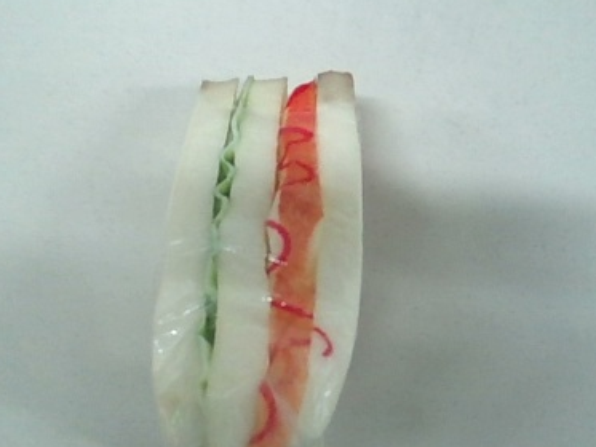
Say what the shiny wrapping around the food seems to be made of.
Clear plastic film

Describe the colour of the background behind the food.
The background is a plain, light grey.

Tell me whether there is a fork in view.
No, there's no fork.

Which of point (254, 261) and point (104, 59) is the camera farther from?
That's point (104, 59).

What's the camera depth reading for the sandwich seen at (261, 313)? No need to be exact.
Close to 12 centimeters.

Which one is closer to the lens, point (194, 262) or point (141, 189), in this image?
Point (194, 262) is closer.

